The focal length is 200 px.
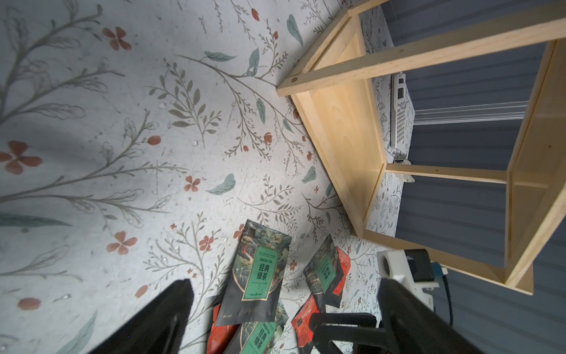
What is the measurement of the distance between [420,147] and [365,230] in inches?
21.29

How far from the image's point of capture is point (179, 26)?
5.49 inches

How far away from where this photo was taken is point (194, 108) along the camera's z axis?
152 millimetres

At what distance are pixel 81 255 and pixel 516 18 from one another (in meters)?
0.262

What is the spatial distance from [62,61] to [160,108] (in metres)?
0.047

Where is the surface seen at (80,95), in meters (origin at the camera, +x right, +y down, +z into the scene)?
(-0.109, -0.041, 0.108)

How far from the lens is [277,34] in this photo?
0.676 ft

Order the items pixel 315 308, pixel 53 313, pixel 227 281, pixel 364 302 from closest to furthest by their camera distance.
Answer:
pixel 53 313, pixel 227 281, pixel 315 308, pixel 364 302

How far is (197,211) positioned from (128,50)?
0.360 feet

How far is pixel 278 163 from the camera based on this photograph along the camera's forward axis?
225 mm

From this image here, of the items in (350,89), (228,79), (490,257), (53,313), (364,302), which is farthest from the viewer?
(490,257)

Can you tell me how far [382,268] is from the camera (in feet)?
0.793

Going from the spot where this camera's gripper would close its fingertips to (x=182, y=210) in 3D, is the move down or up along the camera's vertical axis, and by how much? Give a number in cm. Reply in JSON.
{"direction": "up", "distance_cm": 2.6}

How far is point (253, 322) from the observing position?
215 millimetres

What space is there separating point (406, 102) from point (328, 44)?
494 mm

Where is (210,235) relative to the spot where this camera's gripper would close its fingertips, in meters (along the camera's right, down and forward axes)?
(-0.063, -0.002, 0.078)

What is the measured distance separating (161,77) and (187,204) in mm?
86

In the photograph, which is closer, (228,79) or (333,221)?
(228,79)

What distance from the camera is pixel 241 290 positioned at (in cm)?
19.8

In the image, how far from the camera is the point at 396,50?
0.141 m

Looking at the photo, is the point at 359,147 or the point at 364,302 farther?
the point at 364,302

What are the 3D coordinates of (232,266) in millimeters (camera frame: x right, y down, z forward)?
(-49, 83, 195)

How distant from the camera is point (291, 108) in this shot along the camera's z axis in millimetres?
233

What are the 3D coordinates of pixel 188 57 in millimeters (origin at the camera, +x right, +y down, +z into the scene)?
(-69, -82, 145)

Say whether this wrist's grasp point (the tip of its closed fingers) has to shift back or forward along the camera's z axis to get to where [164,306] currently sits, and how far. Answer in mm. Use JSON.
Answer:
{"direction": "back", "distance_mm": 19}

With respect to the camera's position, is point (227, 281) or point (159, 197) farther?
point (227, 281)

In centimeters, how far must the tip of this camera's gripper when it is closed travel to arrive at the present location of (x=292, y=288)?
19.9
